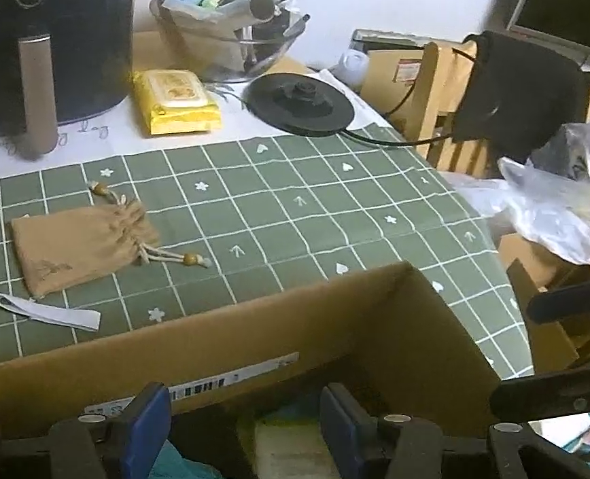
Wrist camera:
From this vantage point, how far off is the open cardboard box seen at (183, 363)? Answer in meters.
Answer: about 0.252 m
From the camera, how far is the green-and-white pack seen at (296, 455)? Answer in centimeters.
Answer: about 32.3 cm
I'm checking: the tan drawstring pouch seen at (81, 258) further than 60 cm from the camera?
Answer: no
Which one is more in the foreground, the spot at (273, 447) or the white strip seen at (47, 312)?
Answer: the spot at (273, 447)
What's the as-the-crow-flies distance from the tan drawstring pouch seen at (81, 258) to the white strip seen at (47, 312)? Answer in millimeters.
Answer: about 65 mm
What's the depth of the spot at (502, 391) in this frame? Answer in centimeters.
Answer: about 18.7 cm
